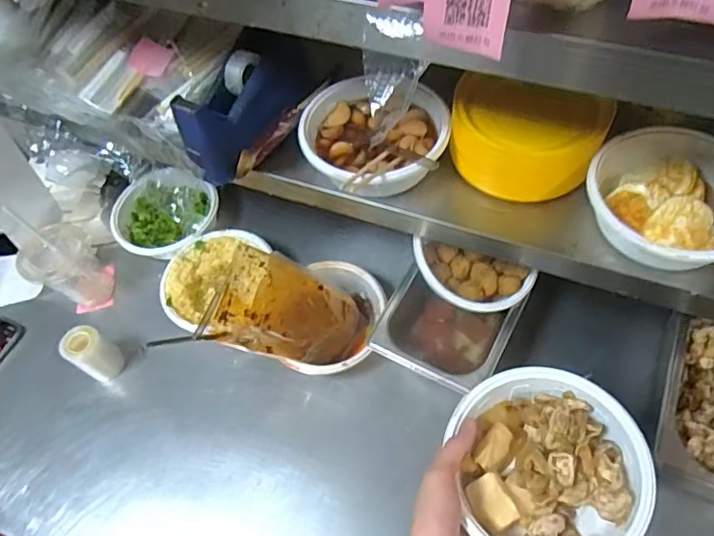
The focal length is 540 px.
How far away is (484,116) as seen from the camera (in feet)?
1.955

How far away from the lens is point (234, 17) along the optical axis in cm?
49.0

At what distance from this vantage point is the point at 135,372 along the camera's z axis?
80.0 cm

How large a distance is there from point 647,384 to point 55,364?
844 mm

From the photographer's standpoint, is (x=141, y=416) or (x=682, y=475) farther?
(x=141, y=416)

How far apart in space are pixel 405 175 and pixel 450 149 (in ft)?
0.241

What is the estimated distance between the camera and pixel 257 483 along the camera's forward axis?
69.8cm

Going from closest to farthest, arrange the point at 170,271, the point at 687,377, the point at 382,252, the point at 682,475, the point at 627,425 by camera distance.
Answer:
the point at 627,425 < the point at 682,475 < the point at 687,377 < the point at 170,271 < the point at 382,252

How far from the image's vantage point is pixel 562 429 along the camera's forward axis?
18.25 inches

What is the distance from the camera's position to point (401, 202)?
68.1 cm

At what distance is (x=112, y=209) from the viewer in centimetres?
90.8

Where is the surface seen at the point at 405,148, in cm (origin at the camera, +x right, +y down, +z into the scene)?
(5.6, -13.7, 62.5)

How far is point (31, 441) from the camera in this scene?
77.2 cm

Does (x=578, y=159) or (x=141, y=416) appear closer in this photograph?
(x=578, y=159)

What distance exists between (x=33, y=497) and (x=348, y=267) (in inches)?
19.99

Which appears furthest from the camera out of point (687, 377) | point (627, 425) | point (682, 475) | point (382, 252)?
point (382, 252)

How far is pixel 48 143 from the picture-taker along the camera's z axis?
31.33 inches

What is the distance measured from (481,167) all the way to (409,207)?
111 mm

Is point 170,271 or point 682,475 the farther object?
point 170,271

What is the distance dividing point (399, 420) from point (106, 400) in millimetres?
411

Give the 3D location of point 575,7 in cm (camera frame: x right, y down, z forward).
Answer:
(15.5, -18.4, 37.5)

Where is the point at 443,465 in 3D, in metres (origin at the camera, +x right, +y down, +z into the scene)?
(0.073, 0.164, 0.450)

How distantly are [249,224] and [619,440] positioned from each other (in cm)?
67.1
